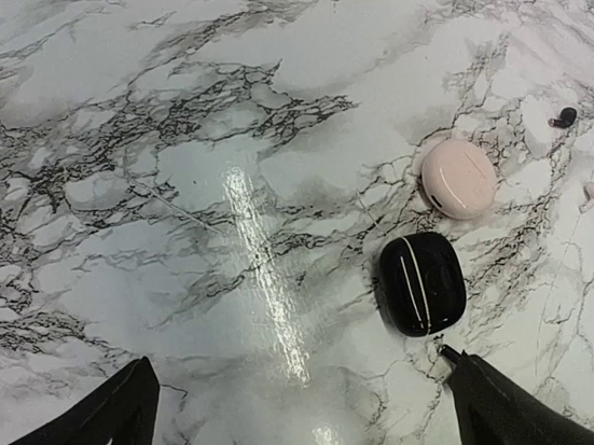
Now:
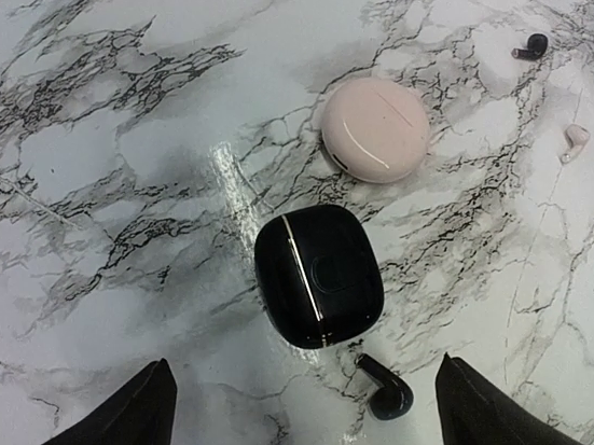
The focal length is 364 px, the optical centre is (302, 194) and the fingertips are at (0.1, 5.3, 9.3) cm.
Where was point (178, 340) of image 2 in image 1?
[310, 331]
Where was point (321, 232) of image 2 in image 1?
[431, 251]
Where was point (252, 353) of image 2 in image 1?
[366, 343]
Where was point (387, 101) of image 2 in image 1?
[469, 158]
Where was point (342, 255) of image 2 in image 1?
[444, 269]
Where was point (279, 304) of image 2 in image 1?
[399, 302]
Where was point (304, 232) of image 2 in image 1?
[420, 250]
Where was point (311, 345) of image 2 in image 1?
[416, 334]
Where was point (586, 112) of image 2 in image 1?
out of view
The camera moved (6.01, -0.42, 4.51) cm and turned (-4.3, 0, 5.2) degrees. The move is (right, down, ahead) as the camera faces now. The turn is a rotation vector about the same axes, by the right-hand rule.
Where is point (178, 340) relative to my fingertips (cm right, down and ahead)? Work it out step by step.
In image 1: (310, 331)
Lens distortion: too large to triangulate
Estimated depth ≈ 13.5 cm
Right of the camera ≈ -5.0 cm
Down from the camera ≈ 5.9 cm
Offset = (right, down, depth) - fingertips = (-5.0, 5.9, 13.5) - (0.1, 5.3, 9.3) = (-5.1, 0.6, 4.2) cm
Would the fingertips close on that exact spot? no
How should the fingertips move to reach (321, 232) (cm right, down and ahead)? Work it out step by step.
In image 1: (431, 251)
Lens distortion: too large to triangulate
Estimated depth ≈ 13.2 cm
Right of the camera = (x - centre x) × depth / focal length = (321 - 302) × 13.2 / 364 = 0.7 cm
Down from the camera = (y - centre y) × depth / focal length = (232 - 194) × 13.2 / 364 = 1.4 cm
Offset = (right, down, depth) - fingertips = (0.7, 1.4, 13.2) - (0.1, 5.3, 9.3) = (0.6, -3.9, 3.9) cm
Would the fingertips close on that exact spot? no
